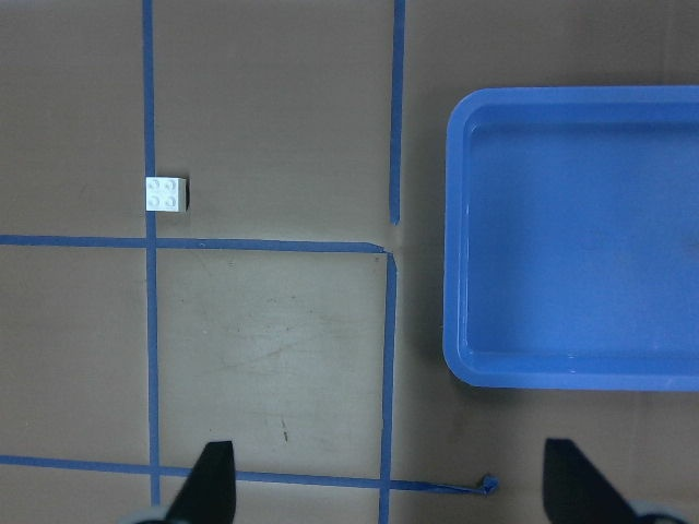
Q: Is the tray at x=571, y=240 rightward of where the gripper currently is? True or false?
A: True
Q: What is the depth value of the tray? Round it.
A: Roughly 47 cm from the viewpoint.
Q: vertical distance from gripper axis to the tray (end-effector frame)? Round it.
A: Offset is 4 cm up.
